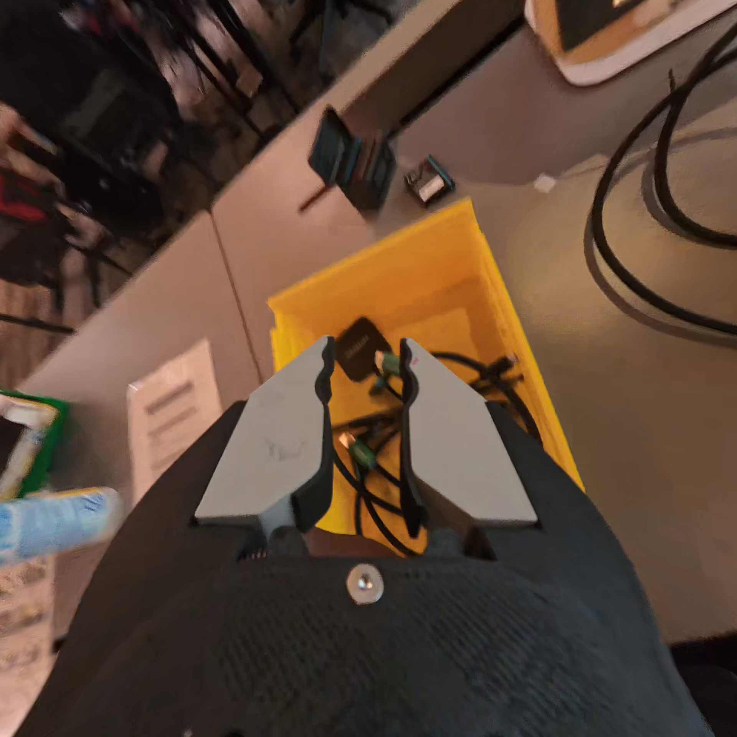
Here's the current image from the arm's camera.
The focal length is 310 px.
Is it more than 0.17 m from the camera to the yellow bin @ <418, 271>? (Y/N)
Y

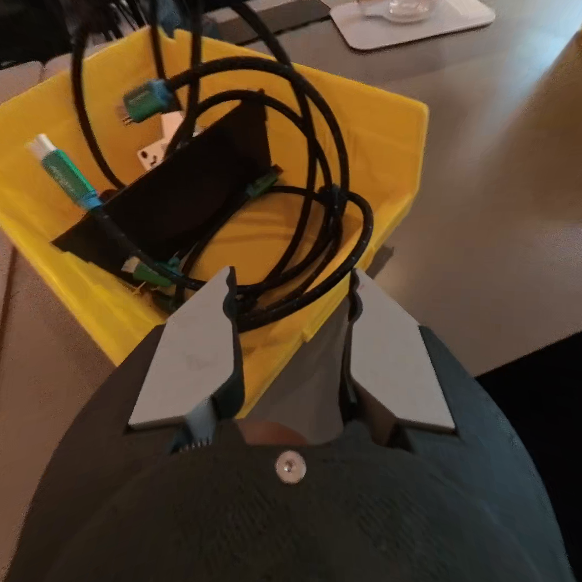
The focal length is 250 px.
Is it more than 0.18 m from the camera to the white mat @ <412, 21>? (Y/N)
Y

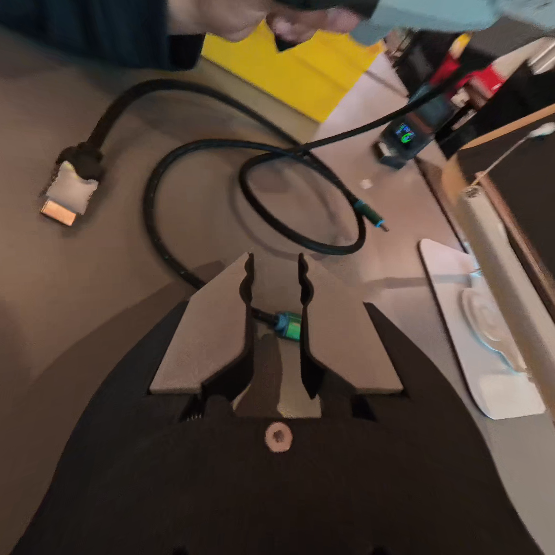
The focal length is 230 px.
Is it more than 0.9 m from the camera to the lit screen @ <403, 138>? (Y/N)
N

